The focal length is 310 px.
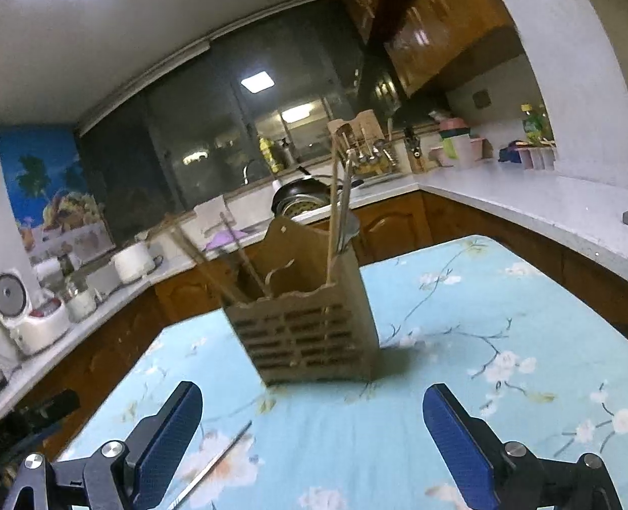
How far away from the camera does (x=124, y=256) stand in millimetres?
1675

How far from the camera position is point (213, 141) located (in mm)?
1991

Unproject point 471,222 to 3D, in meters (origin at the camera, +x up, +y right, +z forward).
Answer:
(0.103, 0.443, 0.803)

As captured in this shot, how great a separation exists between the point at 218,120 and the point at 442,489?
7.343 feet

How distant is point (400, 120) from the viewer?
185.4 cm

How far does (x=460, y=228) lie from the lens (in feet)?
3.025

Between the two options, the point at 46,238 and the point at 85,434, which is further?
the point at 46,238

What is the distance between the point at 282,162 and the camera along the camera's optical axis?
1.855 meters

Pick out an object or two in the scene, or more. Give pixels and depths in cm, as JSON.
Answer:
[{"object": "metal chopstick", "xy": [206, 472], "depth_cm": 24.1}, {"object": "holder", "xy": [308, 327], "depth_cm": 31.3}]

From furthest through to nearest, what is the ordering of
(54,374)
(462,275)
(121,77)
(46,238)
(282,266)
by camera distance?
(121,77)
(46,238)
(54,374)
(462,275)
(282,266)

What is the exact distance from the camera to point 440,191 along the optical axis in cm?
99.2

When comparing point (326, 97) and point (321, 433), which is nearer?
point (321, 433)

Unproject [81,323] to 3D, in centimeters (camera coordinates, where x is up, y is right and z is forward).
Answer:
(-27.8, -109.9, 114.5)

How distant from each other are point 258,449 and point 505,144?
1.641m

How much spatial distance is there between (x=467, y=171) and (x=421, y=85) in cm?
61.4

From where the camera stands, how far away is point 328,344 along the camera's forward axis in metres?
0.313

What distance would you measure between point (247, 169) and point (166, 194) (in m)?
0.664

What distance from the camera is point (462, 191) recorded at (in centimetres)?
81.8
